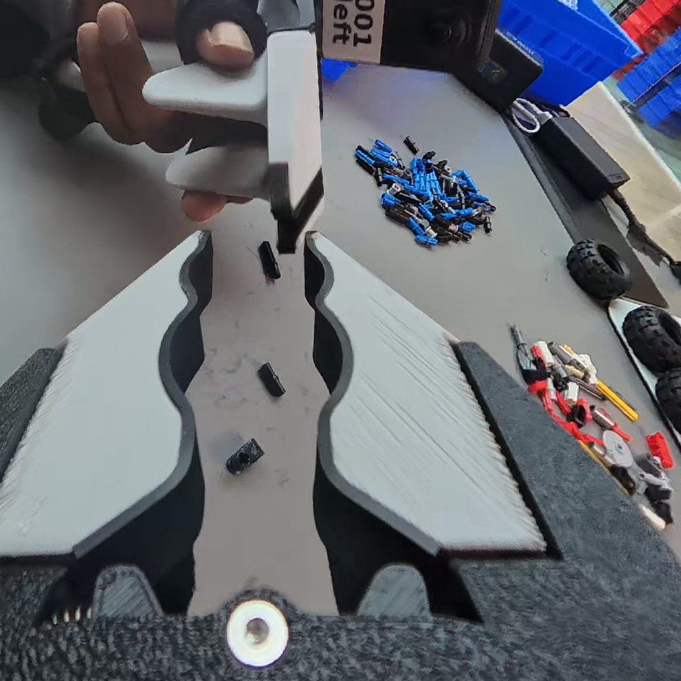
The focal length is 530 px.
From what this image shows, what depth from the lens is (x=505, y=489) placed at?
0.251ft

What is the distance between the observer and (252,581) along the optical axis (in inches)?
7.83

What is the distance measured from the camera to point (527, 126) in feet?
2.10

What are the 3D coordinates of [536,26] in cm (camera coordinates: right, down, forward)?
(22.1, -36.8, 62.4)

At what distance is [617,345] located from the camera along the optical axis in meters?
0.46

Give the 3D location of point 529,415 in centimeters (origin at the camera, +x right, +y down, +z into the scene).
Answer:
(2.8, 1.1, 8.8)

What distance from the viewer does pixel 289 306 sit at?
277 mm

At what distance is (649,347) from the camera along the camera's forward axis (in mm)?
450

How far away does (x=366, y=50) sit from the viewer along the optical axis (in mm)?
253

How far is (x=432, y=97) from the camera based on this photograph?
0.53 m

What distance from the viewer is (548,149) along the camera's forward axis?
2.074ft
